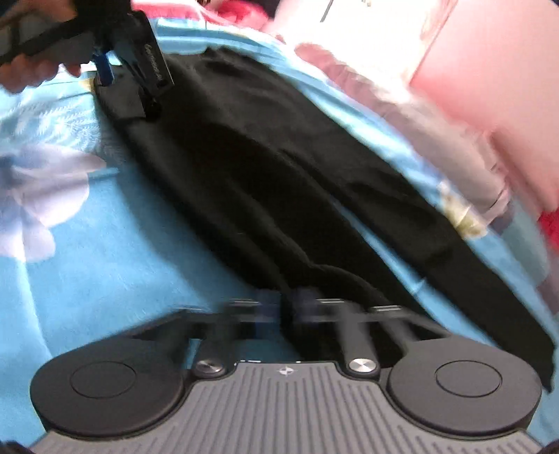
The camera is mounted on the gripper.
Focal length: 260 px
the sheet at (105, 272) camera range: 4.9 in.
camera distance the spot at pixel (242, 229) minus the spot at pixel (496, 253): -5.8 in.
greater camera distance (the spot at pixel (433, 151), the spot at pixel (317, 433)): The spot at pixel (433, 151).
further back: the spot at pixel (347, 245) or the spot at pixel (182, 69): The spot at pixel (182, 69).
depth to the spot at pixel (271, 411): 1.7 in.
